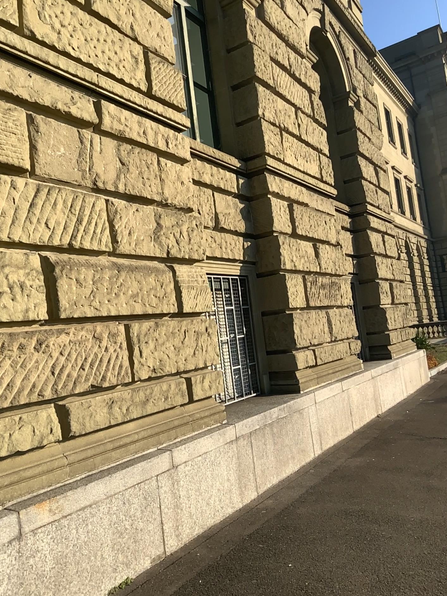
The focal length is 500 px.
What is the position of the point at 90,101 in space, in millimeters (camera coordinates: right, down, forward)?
(-1054, -1557, 3959)

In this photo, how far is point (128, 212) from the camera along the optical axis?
13.6 ft

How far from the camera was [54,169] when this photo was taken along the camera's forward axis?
11.7 feet

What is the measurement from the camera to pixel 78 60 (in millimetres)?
3869

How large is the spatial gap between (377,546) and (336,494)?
3.07 feet

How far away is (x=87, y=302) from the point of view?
11.8 feet

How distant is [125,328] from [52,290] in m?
0.70

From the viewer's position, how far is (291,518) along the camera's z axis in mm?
4078

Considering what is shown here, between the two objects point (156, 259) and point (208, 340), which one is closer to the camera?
point (156, 259)

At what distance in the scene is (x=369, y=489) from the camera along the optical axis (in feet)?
14.5

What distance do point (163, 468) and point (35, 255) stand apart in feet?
5.92

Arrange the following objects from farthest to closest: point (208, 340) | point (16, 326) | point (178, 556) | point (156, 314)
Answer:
1. point (208, 340)
2. point (156, 314)
3. point (178, 556)
4. point (16, 326)

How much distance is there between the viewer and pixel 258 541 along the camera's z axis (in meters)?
3.72

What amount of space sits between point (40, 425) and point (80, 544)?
750 millimetres

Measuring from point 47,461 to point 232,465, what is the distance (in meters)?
1.85

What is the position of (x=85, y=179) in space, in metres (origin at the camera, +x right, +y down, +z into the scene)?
(-1.05, -0.90, 3.81)

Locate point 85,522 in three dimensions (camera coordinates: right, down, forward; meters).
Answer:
(-0.85, 1.39, 3.13)

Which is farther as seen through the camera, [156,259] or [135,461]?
[156,259]

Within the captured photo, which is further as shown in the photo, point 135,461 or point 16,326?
point 135,461

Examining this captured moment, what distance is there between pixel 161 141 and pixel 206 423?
104 inches

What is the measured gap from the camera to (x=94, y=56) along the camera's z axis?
4044 mm

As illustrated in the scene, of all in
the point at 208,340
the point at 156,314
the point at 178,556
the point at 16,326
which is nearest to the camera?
the point at 16,326

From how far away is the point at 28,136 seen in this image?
11.2 feet
